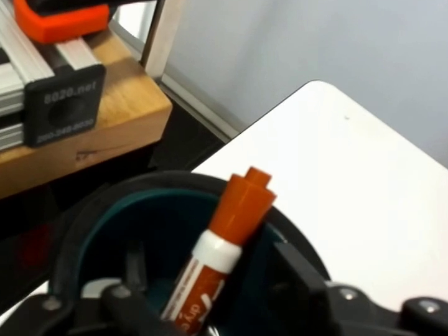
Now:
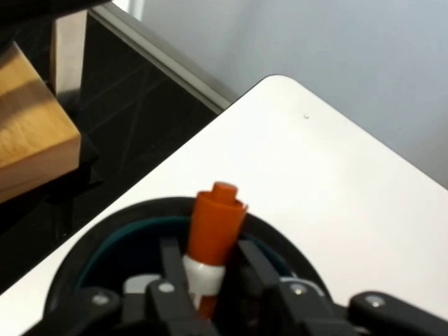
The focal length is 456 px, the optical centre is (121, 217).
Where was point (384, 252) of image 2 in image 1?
[424, 238]
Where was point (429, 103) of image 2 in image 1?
[427, 136]
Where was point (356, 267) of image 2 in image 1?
[400, 250]
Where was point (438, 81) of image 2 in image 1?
[435, 115]
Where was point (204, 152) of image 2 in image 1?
[259, 141]
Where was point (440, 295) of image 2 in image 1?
out of view
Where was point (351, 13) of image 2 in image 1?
[356, 48]
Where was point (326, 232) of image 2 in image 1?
[372, 218]
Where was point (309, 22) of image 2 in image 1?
[315, 55]
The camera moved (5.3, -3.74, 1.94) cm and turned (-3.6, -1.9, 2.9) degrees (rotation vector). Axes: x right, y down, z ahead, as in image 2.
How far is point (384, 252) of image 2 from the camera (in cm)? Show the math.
Match in image 1: (424, 238)
Lens distortion: small
Corrected for the turn = (424, 238) rotated by (3.6, 1.9, -2.9) degrees = (446, 193)
Shift in x = 446 − 384 = 62 px
Pixels from centre = 446 − 121 = 325 px
Depth = (focal length × move right − pixels from centre × move ahead) ÷ shift = (456 × 5.3 − 325 × 1.94) ÷ 62 = (2416.8 − 630.5) ÷ 62 = 1786.3 ÷ 62 = 28.8 cm
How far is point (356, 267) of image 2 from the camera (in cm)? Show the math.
Match in image 1: (400, 250)
Lens distortion: small
Corrected for the turn = (400, 250) rotated by (3.6, 1.9, -2.9) degrees = (421, 207)
Shift in x = 421 − 356 = 65 px
Pixels from centre = 421 − 121 = 300 px
Depth = (focal length × move right − pixels from centre × move ahead) ÷ shift = (456 × 5.3 − 300 × 1.94) ÷ 65 = (2416.8 − 582) ÷ 65 = 1834.8 ÷ 65 = 28.2 cm
